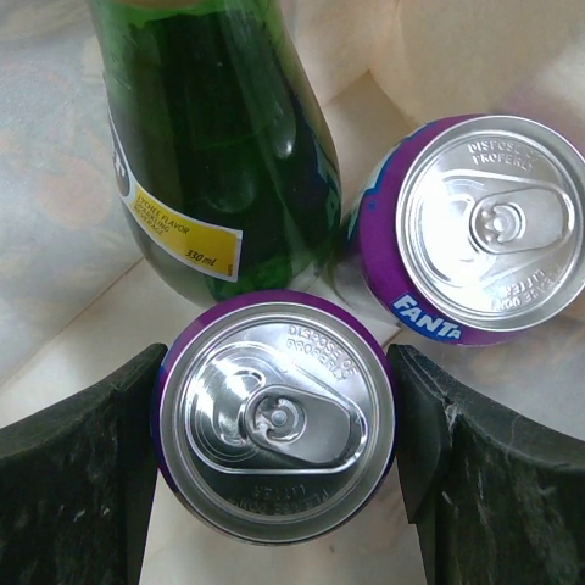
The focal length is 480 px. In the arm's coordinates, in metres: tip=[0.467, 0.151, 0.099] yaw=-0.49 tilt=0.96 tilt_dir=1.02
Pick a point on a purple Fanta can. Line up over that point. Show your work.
Purple Fanta can: at (273, 421)
Spot straight below the gripper: (281, 353)
Offset right in the image: about -0.004 m
Offset up in the image: about -0.014 m
Image right, in the arm's axes = (cos(yaw), sin(yaw)) = (cos(-0.49), sin(-0.49)) = (0.882, -0.471)
Image up, in the arm's axes = (-sin(yaw), cos(yaw)) = (0.471, 0.882)
Move = offset right * image right + offset up * image up = -0.004 * (0.882, -0.471) + (-0.014) * (0.471, 0.882) = (-0.010, -0.010) m
Goal = tip + move = (0.467, 0.151) + (-0.010, -0.010) = (0.457, 0.141) m
Distance to move = sqrt((-0.010)^2 + (-0.010)^2) = 0.014 m
Already lined up (within 0.02 m)? 0.014 < 0.02, so yes
